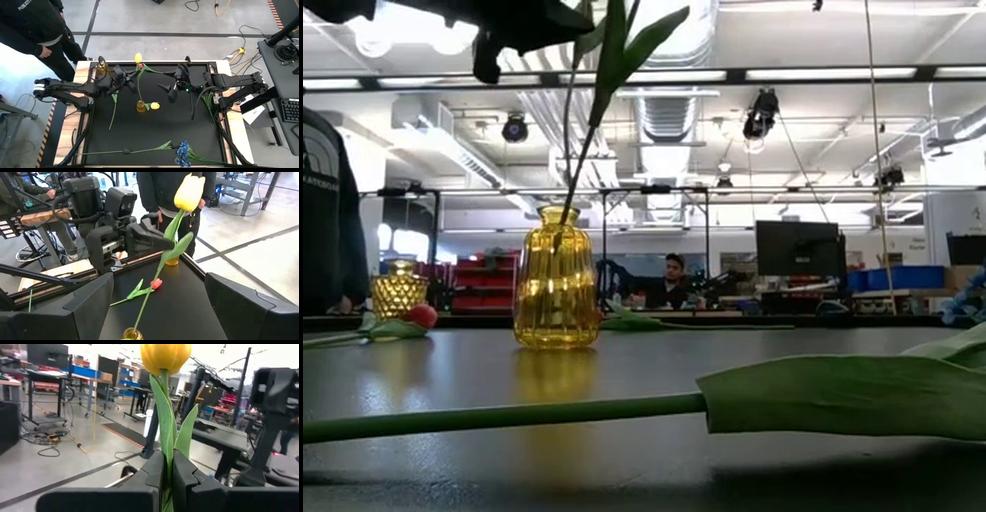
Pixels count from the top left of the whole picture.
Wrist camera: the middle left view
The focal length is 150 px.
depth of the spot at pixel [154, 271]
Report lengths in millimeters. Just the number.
684
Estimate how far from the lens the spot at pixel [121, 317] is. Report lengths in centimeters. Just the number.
51.2
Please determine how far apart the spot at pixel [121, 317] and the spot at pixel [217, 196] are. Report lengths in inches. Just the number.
143.0
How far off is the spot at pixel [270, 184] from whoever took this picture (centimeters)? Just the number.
286.6
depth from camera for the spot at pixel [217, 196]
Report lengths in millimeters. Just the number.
3375
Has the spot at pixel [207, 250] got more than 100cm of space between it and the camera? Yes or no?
yes
